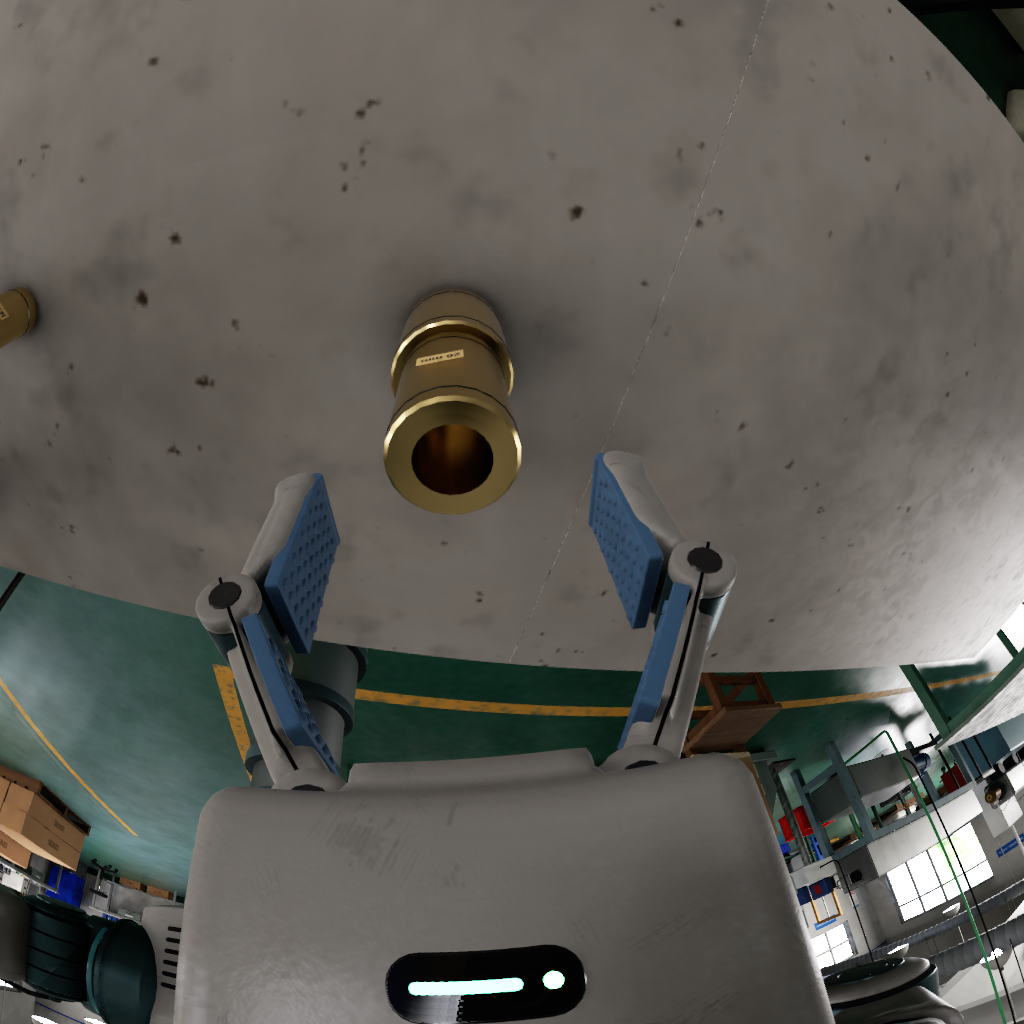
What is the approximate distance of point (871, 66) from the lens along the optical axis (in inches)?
6.61

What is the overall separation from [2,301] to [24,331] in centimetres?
3.1

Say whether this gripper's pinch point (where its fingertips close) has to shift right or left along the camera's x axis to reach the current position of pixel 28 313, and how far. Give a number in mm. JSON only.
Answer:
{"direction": "left", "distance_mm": 297}

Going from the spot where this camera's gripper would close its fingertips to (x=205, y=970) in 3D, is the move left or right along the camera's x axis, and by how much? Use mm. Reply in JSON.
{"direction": "left", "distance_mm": 18}

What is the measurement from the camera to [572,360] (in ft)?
0.937

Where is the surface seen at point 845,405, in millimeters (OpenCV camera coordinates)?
(253, -81, 320)

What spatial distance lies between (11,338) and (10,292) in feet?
0.102

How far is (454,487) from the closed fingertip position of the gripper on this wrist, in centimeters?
3.4

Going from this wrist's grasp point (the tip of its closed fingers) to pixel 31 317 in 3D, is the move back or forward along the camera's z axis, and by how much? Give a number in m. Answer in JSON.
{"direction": "forward", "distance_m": 0.069}

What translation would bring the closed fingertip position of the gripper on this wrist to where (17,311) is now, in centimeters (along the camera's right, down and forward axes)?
(-29.6, -12.6, 5.3)

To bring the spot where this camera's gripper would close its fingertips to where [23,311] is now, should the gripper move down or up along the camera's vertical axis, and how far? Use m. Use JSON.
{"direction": "up", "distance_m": 0.128}

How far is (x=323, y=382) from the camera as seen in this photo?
10.87 inches

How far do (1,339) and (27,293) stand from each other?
0.039 meters

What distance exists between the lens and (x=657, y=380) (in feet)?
0.977

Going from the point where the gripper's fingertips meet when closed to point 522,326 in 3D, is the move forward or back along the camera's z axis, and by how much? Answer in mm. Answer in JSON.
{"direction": "forward", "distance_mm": 135}

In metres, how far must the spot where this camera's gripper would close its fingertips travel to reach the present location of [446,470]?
0.044

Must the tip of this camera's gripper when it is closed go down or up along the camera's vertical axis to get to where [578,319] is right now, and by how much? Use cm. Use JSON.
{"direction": "up", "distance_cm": 11.0}

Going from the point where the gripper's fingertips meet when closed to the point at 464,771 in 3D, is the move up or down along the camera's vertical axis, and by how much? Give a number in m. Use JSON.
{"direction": "down", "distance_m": 0.032}

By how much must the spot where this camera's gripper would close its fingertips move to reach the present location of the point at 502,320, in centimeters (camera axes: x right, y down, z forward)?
(0.8, -10.7, 13.1)

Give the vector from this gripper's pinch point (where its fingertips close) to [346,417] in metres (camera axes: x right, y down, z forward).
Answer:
(-0.087, -0.058, 0.156)
